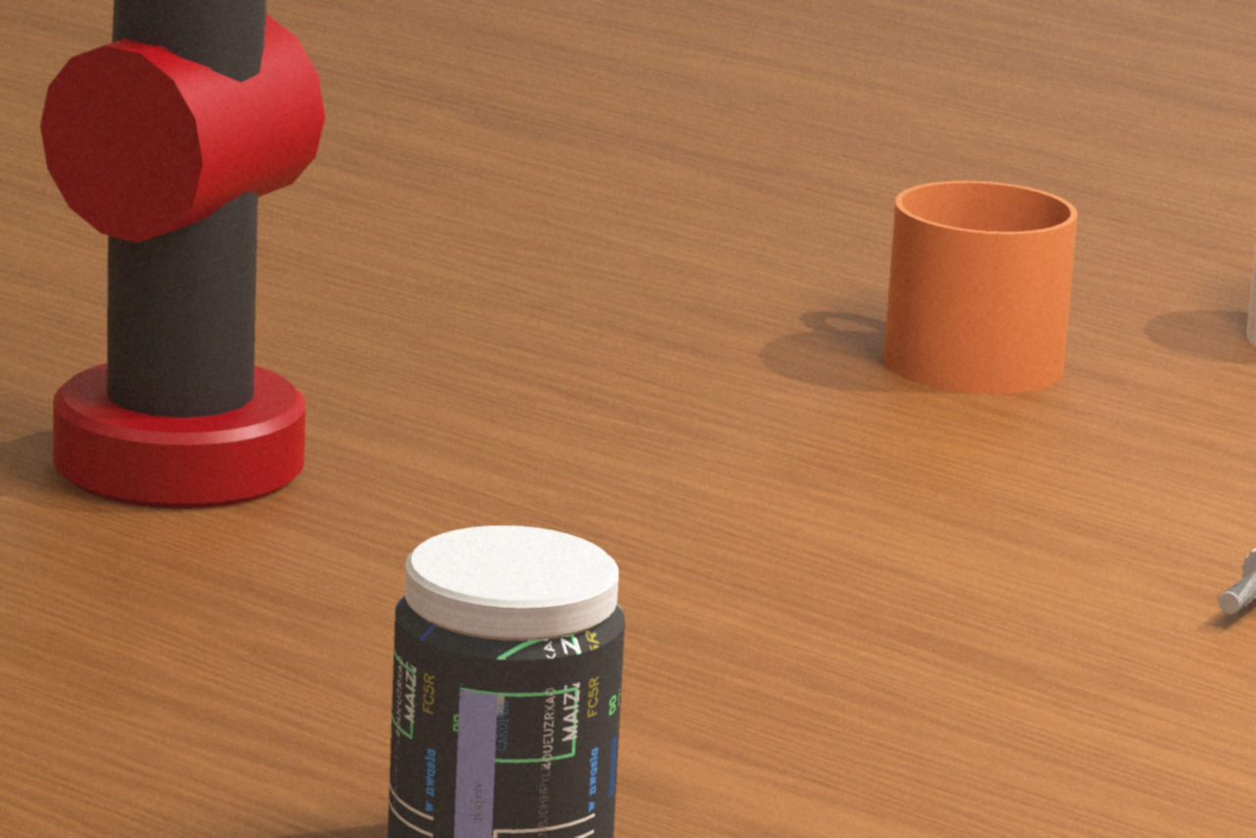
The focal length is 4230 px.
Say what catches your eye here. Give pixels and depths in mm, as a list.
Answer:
- mug (979,287): 2014 mm

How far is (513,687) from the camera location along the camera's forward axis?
1.45 m

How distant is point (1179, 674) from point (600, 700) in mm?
336

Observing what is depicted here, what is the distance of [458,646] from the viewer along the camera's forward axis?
145.4 cm

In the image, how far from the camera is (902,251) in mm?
2036

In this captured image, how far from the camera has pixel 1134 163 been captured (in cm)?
243.0

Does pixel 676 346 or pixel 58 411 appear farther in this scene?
pixel 676 346

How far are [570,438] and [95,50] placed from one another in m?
0.30

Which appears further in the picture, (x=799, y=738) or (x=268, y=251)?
(x=268, y=251)

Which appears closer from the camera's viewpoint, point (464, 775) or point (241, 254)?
point (464, 775)

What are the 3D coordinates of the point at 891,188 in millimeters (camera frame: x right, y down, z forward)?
(147, -128, 2356)

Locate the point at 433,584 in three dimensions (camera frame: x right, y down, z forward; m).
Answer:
(-0.067, 0.057, 1.459)

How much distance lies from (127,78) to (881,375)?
1.465ft

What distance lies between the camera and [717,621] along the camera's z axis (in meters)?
1.74

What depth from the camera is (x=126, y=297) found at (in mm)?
1831

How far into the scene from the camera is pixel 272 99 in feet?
5.95

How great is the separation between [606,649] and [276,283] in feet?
2.33

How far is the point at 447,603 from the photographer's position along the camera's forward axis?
145.3 cm
